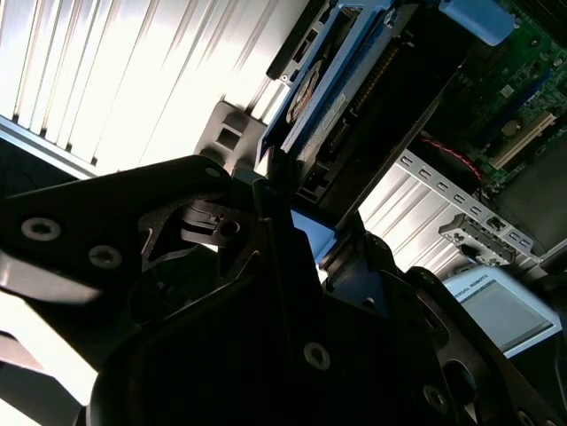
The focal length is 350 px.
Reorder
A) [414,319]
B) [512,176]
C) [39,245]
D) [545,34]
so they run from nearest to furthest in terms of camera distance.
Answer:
[39,245], [414,319], [545,34], [512,176]

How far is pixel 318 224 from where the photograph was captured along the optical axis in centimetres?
13.3

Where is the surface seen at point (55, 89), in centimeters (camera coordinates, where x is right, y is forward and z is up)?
(-31.2, 47.8, 16.8)

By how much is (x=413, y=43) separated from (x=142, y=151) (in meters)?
0.475

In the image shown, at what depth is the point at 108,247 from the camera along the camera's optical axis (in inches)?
2.79

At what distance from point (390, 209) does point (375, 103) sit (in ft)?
1.432

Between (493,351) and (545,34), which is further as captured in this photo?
(545,34)

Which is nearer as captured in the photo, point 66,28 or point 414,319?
point 414,319

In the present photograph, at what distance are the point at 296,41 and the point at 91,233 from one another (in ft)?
0.809

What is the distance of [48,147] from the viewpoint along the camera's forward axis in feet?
1.713

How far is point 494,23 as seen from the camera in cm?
10.2

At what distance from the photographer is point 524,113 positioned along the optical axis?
430mm

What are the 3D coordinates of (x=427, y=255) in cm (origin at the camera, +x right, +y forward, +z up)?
(24.0, 57.6, -7.2)

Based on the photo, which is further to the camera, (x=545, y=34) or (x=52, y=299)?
(x=545, y=34)

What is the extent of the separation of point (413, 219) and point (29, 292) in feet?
1.773

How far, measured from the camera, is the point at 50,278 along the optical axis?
62mm

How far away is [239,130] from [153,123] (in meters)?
0.137

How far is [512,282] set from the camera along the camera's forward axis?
554 millimetres

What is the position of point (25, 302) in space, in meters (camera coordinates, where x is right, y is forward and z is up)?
(-0.047, 0.063, -0.017)

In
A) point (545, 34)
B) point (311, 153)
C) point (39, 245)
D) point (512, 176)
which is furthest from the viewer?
point (512, 176)

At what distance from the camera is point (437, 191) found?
32.3 cm

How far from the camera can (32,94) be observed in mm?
484

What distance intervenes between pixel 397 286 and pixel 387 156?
51 mm
